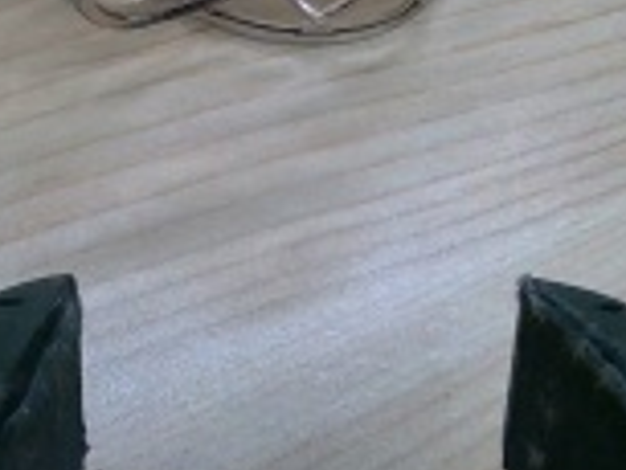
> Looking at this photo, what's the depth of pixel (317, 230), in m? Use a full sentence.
The camera is separated from pixel (317, 230) by 0.146 meters.
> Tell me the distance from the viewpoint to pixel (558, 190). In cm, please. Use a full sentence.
Relative to the camera, pixel (558, 190) sits at a depth of 16.2 centimeters.
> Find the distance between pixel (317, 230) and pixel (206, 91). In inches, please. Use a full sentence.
The estimated distance from pixel (206, 91) to pixel (317, 230) is 1.3 inches.
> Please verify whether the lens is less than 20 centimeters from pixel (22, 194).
yes
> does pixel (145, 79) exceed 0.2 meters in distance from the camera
no
